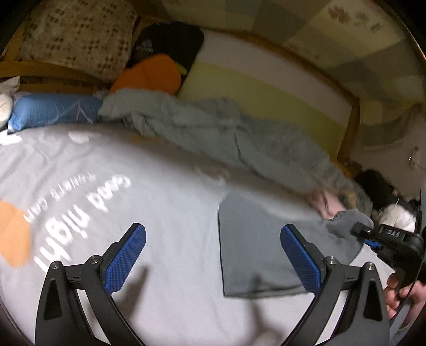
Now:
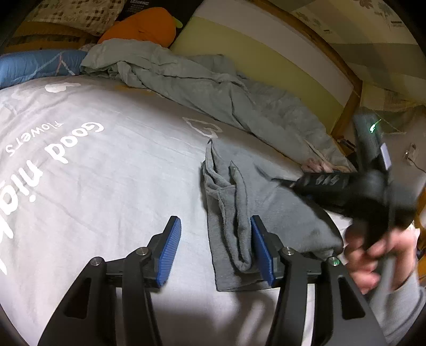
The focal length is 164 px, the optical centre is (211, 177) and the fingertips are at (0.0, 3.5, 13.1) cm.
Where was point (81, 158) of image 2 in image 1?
[118, 207]
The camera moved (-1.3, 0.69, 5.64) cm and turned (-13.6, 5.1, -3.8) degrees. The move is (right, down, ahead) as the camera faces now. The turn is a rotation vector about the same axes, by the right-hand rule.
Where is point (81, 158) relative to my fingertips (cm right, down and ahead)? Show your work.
In image 1: (118, 207)
Lens distortion: too large to triangulate
Depth ≈ 12.2 cm
Right of the camera ≈ -12.8 cm
Down from the camera ≈ -1.8 cm
Offset = (right, down, depth) - fingertips = (-12.8, -1.8, 12.2) - (0.0, 3.5, 13.1) = (-12.8, -5.3, -0.9) cm
Between the fingers? no
